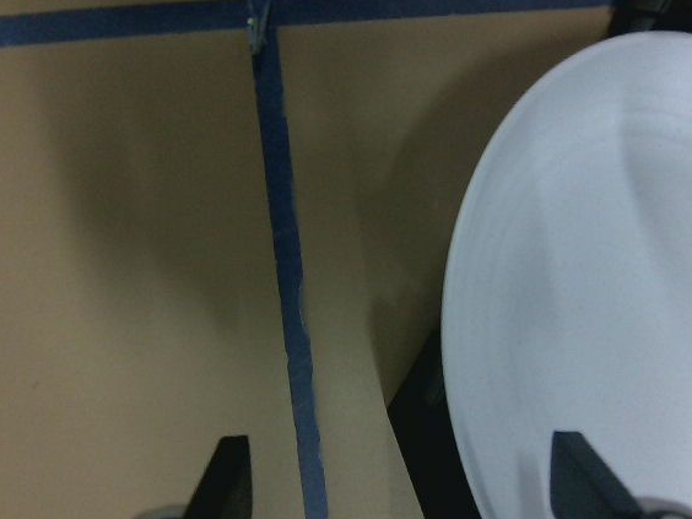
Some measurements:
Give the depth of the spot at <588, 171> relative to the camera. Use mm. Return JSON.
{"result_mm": 191}

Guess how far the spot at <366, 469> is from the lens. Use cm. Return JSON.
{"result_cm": 24.1}

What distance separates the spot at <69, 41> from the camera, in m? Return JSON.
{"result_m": 0.190}

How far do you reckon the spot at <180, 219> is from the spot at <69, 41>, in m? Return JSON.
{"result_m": 0.069}

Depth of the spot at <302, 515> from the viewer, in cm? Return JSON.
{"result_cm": 24.3}

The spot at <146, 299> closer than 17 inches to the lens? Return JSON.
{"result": true}

